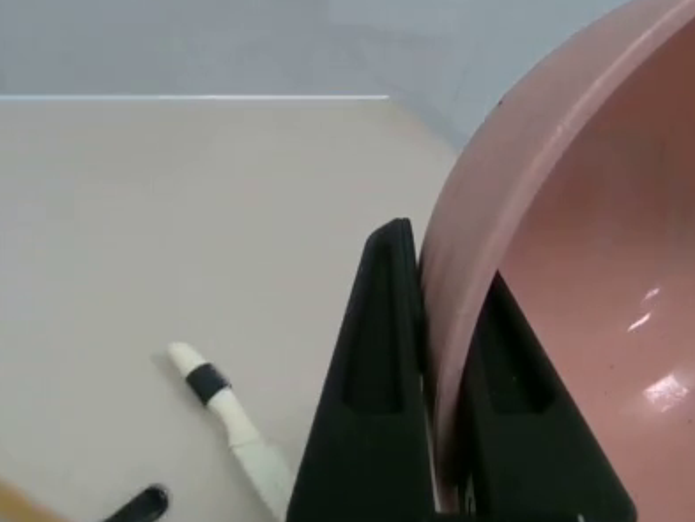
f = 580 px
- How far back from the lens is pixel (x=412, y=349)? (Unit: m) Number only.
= 0.08
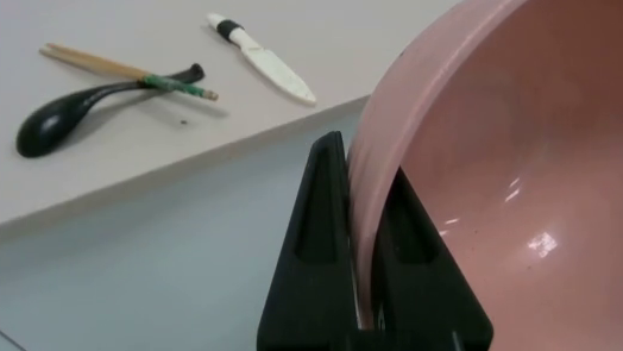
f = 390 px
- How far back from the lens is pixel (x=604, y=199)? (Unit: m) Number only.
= 0.15
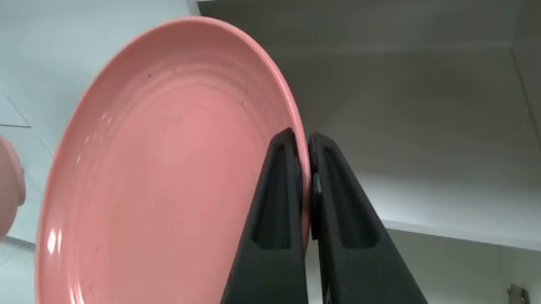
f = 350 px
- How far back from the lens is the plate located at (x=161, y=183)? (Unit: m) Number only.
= 0.17
